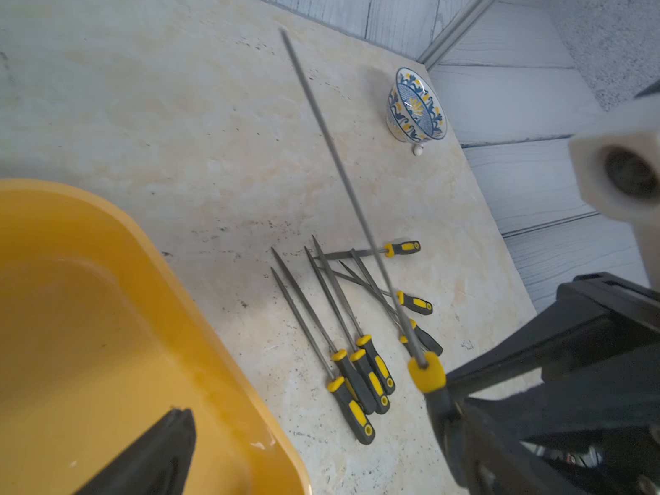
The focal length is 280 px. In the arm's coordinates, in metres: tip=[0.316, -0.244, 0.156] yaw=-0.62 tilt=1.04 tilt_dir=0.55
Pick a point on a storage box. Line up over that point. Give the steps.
Storage box: pixel (35, 319)
Where the gripper would land: (203, 404)
Gap right in the picture ≈ -0.103 m
Gap up in the picture ≈ 0.042 m
Picture right, in the arm's axes = (cos(yaw), sin(yaw)) = (cos(-0.62), sin(-0.62)) = (0.814, -0.581)
Picture up, in the arm's axes = (-sin(yaw), cos(yaw)) = (0.581, 0.814)
Move = gap right × picture right + gap up × picture up = -0.103 × (0.814, -0.581) + 0.042 × (0.581, 0.814) = (-0.059, 0.094) m
Target = tip + move = (0.316, -0.244) + (-0.059, 0.094) = (0.257, -0.150) m
Distance to move = √((-0.059)² + 0.094²) = 0.111 m
Already lined up (within 0.02 m)? 0.111 ≥ 0.02, so no
